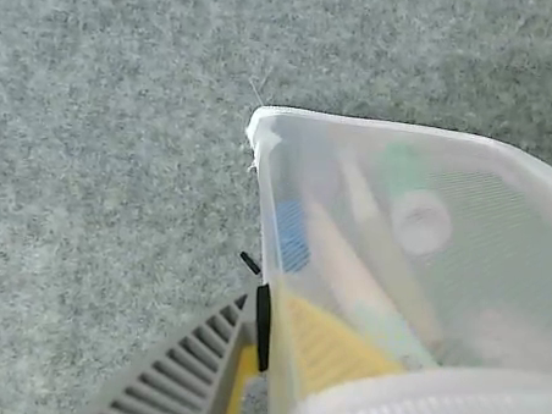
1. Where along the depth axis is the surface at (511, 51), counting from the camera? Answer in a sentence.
Along the camera's viewing axis, the surface at (511, 51) is 10.6 in out.
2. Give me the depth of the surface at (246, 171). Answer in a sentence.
The surface at (246, 171) is at a depth of 10.5 in.
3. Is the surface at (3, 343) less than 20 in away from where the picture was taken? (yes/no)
Yes
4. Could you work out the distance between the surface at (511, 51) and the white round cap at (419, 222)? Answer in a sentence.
The surface at (511, 51) and the white round cap at (419, 222) are 4.8 in apart.
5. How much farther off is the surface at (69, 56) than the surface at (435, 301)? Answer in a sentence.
How much farther the surface at (69, 56) is than the surface at (435, 301) from the camera: 2.4 in.
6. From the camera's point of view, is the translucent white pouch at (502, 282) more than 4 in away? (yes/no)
Yes
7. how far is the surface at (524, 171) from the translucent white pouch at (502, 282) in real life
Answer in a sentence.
A straight line from the translucent white pouch at (502, 282) to the surface at (524, 171) would be 2.1 in long.
